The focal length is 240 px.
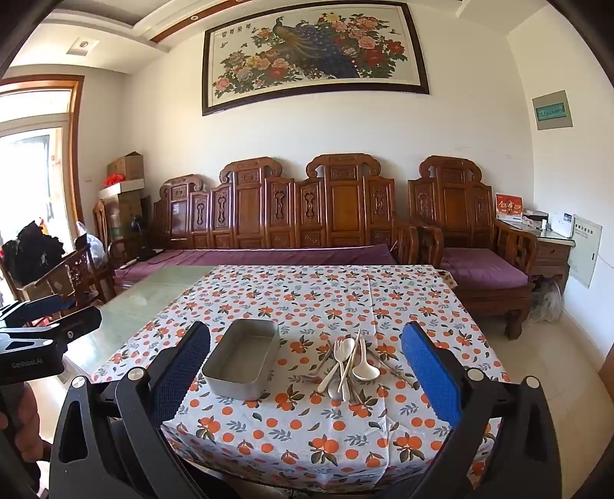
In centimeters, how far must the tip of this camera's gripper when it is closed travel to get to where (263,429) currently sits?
32.8

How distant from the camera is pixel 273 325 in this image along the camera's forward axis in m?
0.552

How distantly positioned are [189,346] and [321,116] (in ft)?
5.793

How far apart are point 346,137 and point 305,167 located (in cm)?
37.0

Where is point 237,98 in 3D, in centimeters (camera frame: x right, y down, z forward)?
(-54.5, -128.1, 150.9)

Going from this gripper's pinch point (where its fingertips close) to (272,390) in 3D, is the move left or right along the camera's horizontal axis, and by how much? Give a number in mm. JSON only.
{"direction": "left", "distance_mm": 67}

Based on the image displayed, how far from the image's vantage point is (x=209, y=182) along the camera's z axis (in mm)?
1800

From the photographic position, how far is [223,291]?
2.731 feet

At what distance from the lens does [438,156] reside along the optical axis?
1403 mm

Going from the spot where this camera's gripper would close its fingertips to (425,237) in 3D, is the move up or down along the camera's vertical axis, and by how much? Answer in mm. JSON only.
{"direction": "up", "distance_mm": 151}

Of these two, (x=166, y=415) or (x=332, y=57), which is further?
(x=332, y=57)

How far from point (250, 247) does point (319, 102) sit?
1.210m

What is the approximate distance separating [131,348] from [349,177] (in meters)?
1.547

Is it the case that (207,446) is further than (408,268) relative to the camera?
No

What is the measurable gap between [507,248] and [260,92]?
209.2 centimetres

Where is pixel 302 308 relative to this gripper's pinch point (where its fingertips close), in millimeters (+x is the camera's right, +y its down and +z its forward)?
(-12, 112, 574)

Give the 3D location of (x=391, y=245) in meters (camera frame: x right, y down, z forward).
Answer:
(0.578, -0.091, 1.522)

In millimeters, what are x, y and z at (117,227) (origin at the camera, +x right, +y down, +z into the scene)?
(-1701, -282, 1621)

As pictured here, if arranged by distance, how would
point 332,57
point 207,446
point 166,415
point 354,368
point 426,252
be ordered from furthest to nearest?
point 332,57 > point 426,252 > point 354,368 > point 207,446 > point 166,415

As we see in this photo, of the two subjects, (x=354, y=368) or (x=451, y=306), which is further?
(x=451, y=306)

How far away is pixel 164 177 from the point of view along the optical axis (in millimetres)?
1861

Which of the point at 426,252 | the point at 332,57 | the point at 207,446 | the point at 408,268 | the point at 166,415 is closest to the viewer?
the point at 166,415

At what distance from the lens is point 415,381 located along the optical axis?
39.1cm

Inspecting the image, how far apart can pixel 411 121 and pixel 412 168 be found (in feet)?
1.173

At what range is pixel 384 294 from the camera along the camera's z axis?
28.97 inches

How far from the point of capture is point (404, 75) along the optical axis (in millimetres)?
1223

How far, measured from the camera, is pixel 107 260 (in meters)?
1.473
